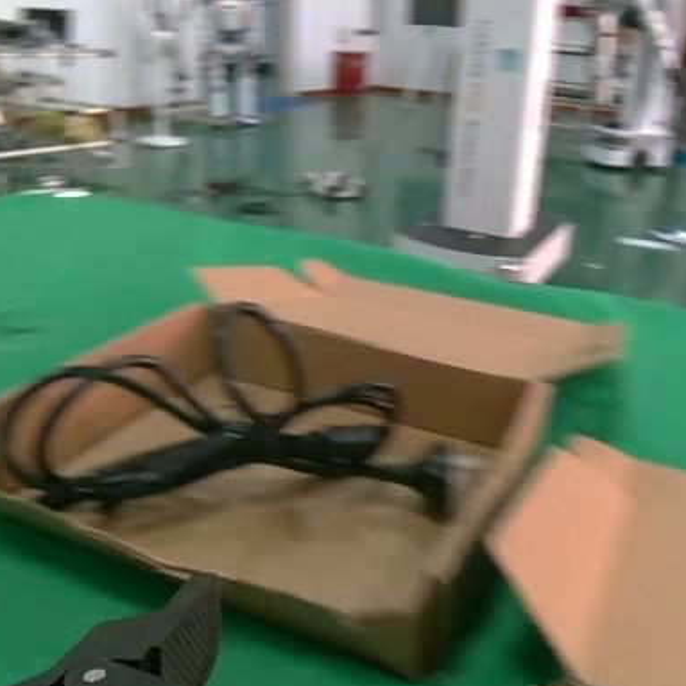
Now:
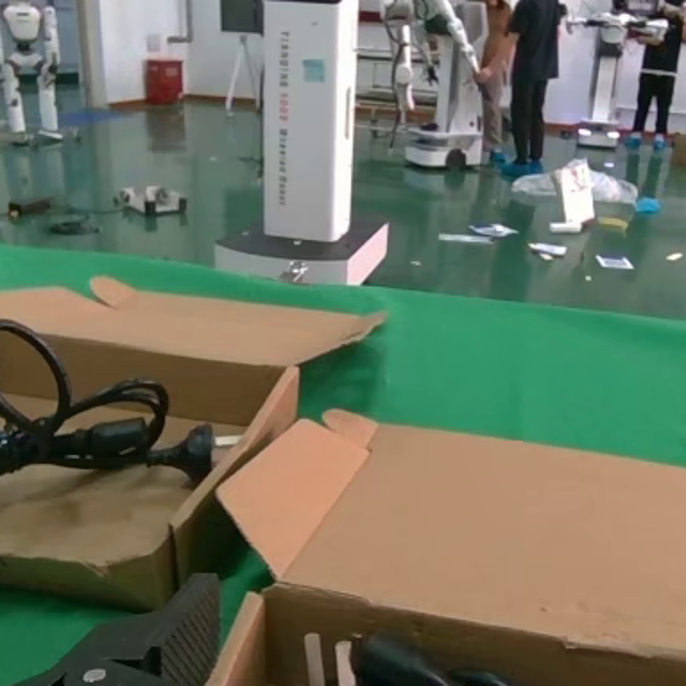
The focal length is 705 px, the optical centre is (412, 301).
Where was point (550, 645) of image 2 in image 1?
out of view
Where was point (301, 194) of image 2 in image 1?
[484, 187]
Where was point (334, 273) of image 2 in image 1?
[511, 270]
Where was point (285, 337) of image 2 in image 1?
[517, 344]
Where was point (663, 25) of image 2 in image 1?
out of view
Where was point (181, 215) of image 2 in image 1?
[362, 202]
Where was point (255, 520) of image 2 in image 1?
[537, 586]
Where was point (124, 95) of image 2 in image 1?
[313, 85]
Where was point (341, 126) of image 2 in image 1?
[532, 119]
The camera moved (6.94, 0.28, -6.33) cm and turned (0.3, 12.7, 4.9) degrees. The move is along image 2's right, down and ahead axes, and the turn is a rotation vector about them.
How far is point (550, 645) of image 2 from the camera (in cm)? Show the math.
In image 1: out of view, so can't triangulate
Depth by eye ~ 27.7 cm
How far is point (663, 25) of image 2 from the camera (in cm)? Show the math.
In image 1: out of view, so can't triangulate
Depth by eye ~ 610.2 cm
